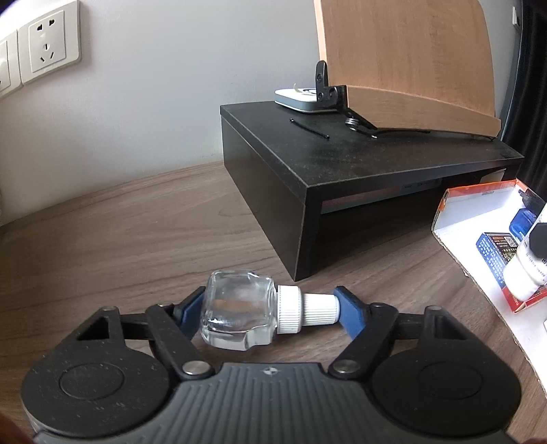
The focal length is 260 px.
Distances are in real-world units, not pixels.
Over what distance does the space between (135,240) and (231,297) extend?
0.416ft

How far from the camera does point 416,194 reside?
10.63 inches

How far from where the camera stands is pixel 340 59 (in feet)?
0.534

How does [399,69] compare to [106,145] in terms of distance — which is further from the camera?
[106,145]

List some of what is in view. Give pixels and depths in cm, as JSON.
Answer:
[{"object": "brown wood-grain desk", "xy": [120, 232], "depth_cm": 20.7}, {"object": "white ribbed cap", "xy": [289, 309], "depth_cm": 12.3}, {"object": "wooden tabletop", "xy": [137, 232], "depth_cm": 20.7}]

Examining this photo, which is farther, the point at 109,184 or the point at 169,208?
the point at 109,184

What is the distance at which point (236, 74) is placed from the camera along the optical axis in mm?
259

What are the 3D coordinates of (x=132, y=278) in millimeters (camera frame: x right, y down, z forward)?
(-105, 34, 169)

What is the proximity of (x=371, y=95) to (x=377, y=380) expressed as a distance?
19.6 cm

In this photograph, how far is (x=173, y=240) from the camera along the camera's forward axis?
0.202 metres

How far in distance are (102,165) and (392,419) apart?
1.129 ft

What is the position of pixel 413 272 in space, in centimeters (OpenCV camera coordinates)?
(11.4, 3.2, 18.2)

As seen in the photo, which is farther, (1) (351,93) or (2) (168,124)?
(2) (168,124)

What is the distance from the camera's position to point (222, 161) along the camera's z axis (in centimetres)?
31.1

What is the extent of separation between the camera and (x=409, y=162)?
16.2 centimetres

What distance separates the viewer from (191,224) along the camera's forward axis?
0.217 m

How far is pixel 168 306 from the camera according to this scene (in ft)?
0.333

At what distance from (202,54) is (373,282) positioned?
289 millimetres
